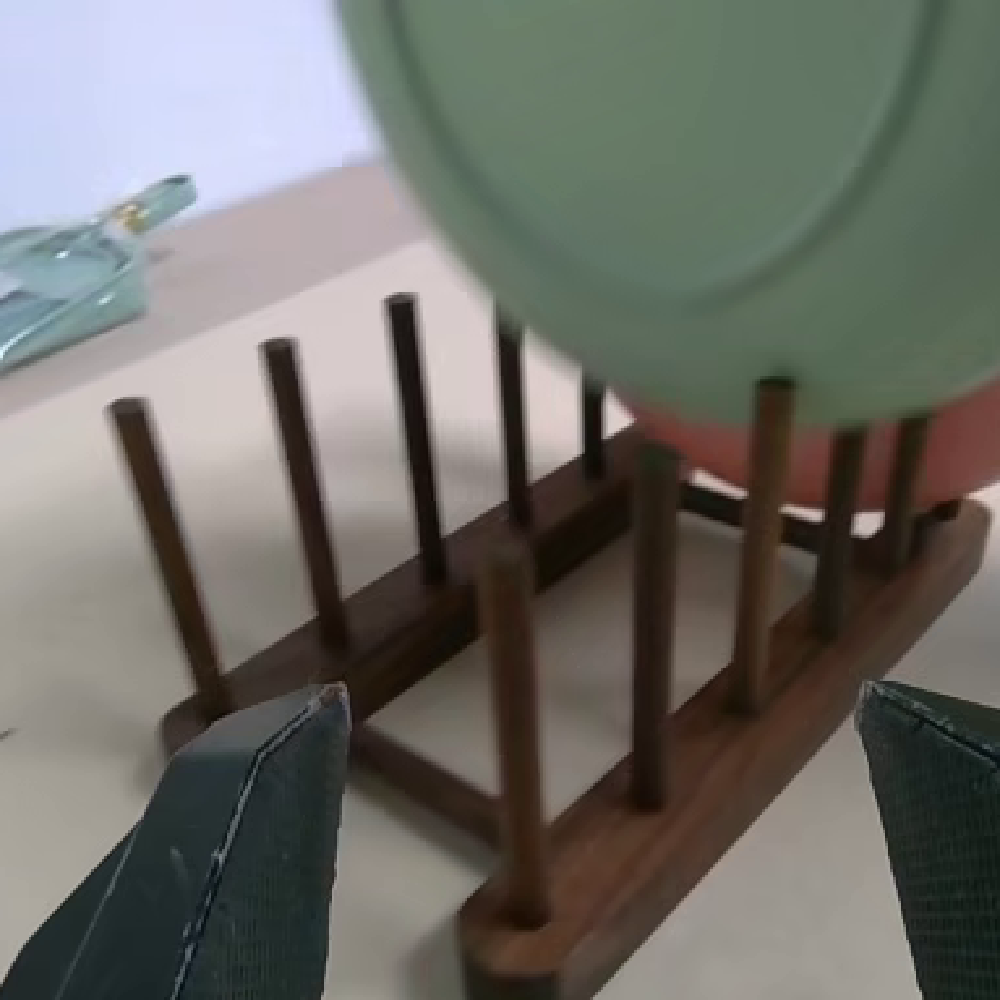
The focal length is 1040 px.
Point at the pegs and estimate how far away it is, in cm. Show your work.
Pixel: (298, 494)
Opposite edges: (277, 341), (336, 654)
Apparent size = √((336 − 277)² + (654 − 341)²) = 319 px
True size ≈ 7.9 cm
Distance = focal length × true size / apparent size = 1040 × 7.9 / 319 = 25.8 cm
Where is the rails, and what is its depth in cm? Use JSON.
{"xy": [719, 784], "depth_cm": 21.5}
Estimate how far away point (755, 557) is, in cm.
21.0
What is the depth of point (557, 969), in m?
0.18
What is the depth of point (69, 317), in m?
0.53
